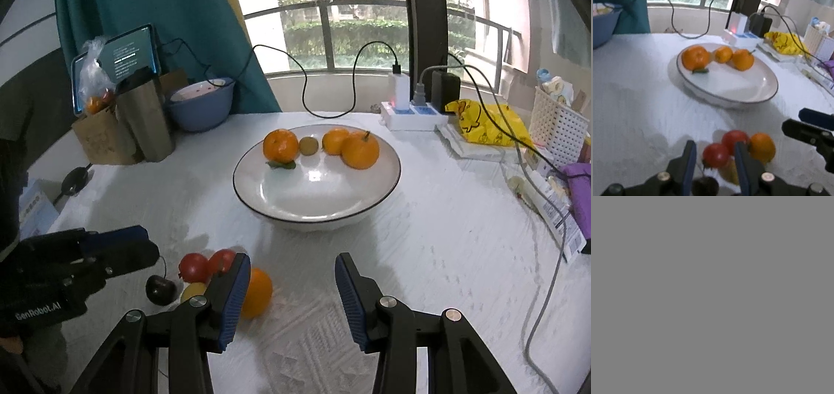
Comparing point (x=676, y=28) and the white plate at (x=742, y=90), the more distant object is point (x=676, y=28).
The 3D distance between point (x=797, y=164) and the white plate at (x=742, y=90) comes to 14.5 centimetres.
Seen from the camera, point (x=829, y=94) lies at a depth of 35.5 centimetres.
